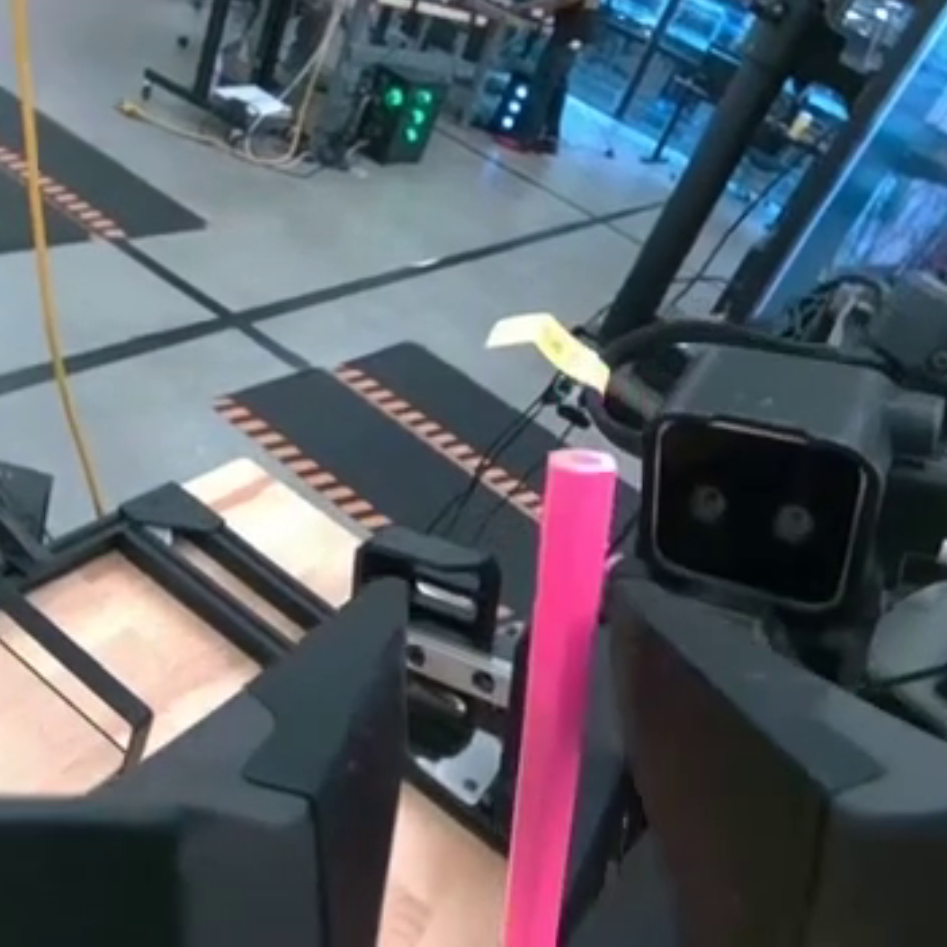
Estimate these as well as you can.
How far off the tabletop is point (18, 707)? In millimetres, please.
0 mm.
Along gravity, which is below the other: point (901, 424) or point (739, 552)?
Point (739, 552).
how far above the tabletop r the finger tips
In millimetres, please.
261 mm.
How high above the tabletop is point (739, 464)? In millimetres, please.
258 mm.
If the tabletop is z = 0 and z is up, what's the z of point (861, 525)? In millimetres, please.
259 mm.
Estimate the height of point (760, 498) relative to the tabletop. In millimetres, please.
253 mm.
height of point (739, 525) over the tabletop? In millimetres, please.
245 mm.
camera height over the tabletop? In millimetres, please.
326 mm.
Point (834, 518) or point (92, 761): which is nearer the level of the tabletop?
Point (92, 761).
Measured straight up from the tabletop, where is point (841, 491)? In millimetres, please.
264 mm.
